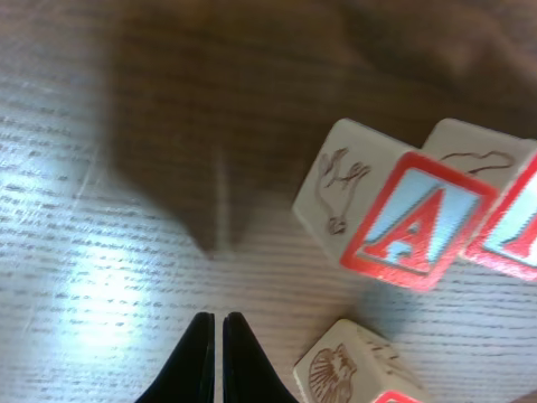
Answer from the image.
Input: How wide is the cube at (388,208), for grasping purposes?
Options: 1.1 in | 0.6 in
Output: 1.1 in
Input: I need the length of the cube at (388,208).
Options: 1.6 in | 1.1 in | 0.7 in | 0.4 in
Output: 1.6 in
